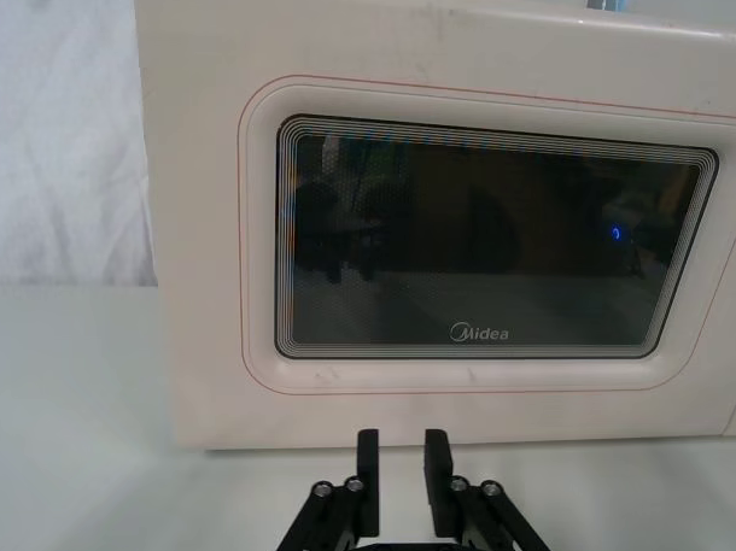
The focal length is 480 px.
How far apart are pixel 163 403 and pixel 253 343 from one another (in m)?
0.130

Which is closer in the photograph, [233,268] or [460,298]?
[233,268]

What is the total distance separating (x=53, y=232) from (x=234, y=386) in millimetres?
428

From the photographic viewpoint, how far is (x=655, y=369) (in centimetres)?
29.1

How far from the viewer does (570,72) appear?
212mm

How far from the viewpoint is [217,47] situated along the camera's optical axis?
0.623 ft

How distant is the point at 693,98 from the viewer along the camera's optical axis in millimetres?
224

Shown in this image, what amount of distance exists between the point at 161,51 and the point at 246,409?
0.178 meters

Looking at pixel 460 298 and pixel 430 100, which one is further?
pixel 460 298

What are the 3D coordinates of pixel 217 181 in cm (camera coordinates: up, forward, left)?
(4.1, 21.2, 6.6)

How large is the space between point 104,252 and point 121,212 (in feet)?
0.180

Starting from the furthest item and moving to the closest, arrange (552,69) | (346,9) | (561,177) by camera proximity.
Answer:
(561,177)
(552,69)
(346,9)

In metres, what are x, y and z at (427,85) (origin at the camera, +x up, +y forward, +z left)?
(0.082, 0.207, -0.026)

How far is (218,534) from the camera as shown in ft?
0.787

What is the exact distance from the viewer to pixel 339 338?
259 millimetres

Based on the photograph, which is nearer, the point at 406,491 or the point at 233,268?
the point at 233,268

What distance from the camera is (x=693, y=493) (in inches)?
11.08

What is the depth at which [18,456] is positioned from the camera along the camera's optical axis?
0.921ft

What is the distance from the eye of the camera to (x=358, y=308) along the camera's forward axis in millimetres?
254

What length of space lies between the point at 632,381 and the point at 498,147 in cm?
17.4

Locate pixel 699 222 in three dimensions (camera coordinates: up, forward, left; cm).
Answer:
(2.9, 25.9, -18.3)

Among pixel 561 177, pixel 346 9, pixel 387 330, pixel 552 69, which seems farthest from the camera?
pixel 387 330

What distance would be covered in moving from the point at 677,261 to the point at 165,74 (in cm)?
27.8
